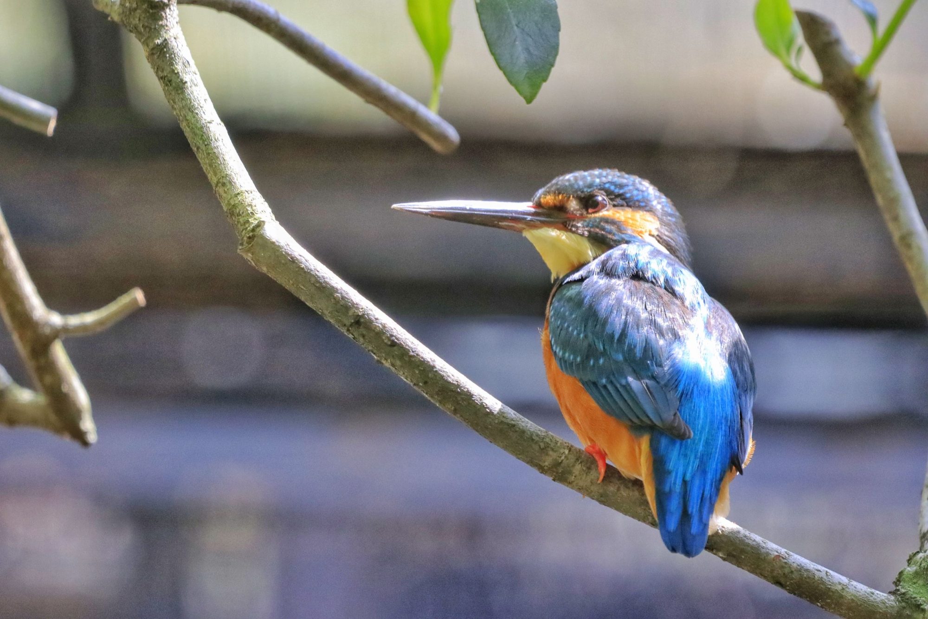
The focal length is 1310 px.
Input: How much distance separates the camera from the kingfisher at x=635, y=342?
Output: Approximately 34.2 cm.
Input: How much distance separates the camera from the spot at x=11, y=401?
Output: Approximately 39.0 cm.
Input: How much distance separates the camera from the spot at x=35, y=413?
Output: Approximately 38.5 cm.
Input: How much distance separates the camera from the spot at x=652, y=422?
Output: Approximately 33.1 cm.
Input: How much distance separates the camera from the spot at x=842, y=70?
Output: Approximately 35.6 cm.
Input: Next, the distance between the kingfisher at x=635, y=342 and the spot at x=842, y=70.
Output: That's roughly 9.5 cm.
